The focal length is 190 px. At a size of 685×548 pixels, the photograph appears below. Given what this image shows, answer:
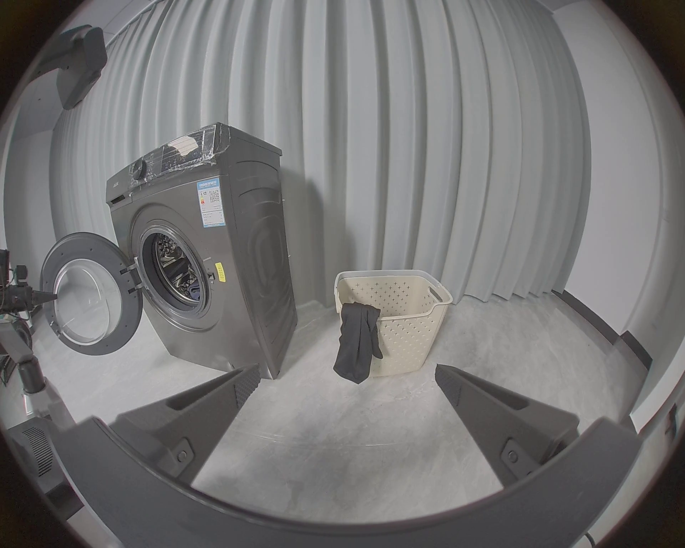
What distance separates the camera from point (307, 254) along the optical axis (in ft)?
3.350

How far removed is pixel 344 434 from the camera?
1.548 ft

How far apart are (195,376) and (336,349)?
2.144ft

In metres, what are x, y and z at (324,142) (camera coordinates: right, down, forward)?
(-0.081, -0.574, 0.706)

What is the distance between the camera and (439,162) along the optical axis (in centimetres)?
76.8

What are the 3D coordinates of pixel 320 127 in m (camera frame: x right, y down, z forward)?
(-0.099, -0.646, 0.684)

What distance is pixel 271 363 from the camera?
61.1 cm

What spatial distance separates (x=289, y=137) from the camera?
723mm

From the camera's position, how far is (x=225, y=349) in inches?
22.31

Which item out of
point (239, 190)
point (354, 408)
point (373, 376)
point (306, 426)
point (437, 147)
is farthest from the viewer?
point (437, 147)

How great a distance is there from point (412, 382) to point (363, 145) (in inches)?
40.99

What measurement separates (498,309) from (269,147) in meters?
1.541

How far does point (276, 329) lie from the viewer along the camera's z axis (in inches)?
26.41

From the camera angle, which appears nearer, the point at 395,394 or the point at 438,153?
the point at 395,394

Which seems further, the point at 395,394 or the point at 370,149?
the point at 370,149

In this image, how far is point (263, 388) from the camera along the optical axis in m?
0.611

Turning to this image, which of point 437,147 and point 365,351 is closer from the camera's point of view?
point 365,351

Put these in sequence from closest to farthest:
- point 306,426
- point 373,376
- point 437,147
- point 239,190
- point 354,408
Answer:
point 239,190 < point 306,426 < point 354,408 < point 373,376 < point 437,147

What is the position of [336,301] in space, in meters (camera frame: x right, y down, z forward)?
(-0.020, 0.088, 0.586)

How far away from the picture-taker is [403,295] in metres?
0.783

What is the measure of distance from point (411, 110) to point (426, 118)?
0.393 ft

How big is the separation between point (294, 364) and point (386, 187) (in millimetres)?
925

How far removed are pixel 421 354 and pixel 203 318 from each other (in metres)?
0.779
